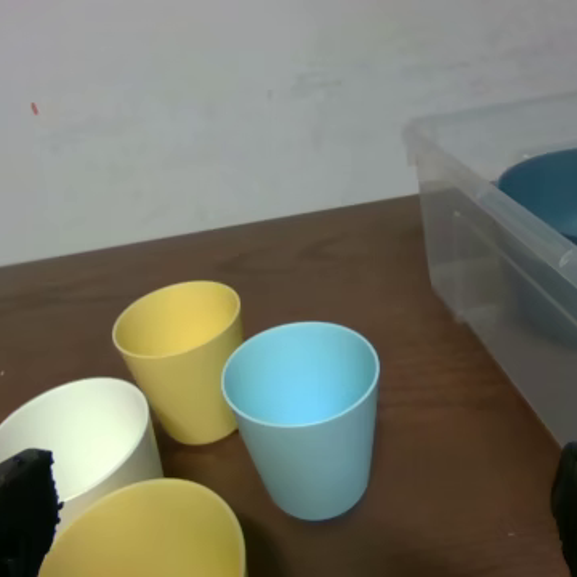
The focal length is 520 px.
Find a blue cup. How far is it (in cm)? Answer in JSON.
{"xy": [302, 407], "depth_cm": 30.1}
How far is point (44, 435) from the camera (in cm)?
26.2
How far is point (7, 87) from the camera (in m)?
0.499
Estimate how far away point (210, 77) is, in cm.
51.4
